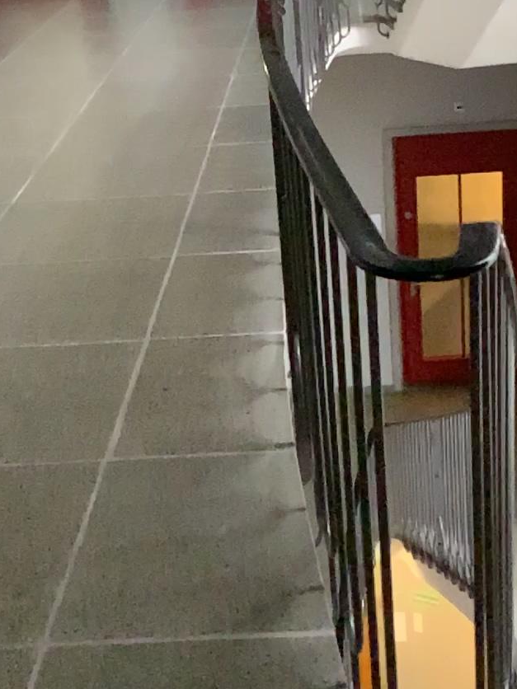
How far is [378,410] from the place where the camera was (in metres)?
1.63

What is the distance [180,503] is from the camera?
2.85 m

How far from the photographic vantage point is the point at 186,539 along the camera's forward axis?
8.91 feet

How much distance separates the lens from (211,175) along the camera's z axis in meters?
4.96

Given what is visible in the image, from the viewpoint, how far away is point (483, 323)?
174cm

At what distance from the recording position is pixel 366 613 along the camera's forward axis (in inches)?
69.7

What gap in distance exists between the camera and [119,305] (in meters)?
3.88

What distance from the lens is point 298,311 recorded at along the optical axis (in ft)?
8.21

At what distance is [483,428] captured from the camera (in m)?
1.78
